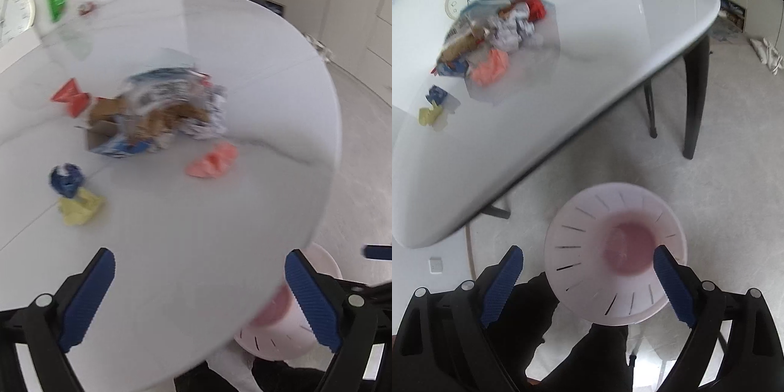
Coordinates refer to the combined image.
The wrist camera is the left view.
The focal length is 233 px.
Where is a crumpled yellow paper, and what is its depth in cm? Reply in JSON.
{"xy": [81, 209], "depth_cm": 23.6}
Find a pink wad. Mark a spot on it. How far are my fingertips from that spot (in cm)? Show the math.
Where the fingertips would meet: at (199, 253), depth: about 13.1 cm
Pink wad: at (213, 164), depth: about 24.9 cm
Ahead = object depth - fingertip depth = 24.9 - 13.1 = 11.8 cm
Right of the fingertips: about 1.5 cm
Down from the fingertips: about -6.6 cm
Straight-line distance = sqrt(ahead^2 + right^2 + down^2) = sqrt(11.8^2 + 1.5^2 + (-6.6)^2) = 13.6 cm
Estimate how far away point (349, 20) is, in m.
1.073
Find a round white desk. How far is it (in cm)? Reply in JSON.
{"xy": [166, 219], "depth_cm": 24.4}
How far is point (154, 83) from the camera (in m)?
0.221
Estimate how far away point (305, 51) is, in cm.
37.8
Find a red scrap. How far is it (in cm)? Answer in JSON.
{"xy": [71, 96], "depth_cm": 32.3}
